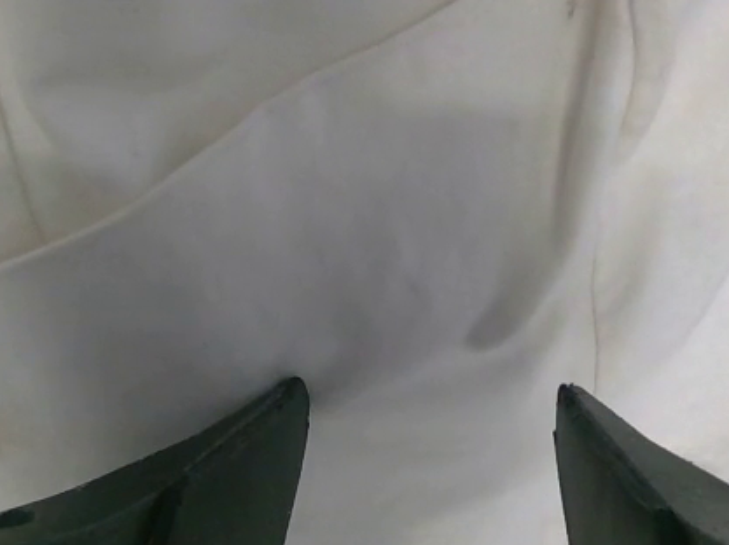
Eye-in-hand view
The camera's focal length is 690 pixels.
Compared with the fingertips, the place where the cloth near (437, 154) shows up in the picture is higher.
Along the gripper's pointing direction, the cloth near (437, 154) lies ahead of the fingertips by 3.3 centimetres.
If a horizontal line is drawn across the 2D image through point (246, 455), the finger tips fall above it.
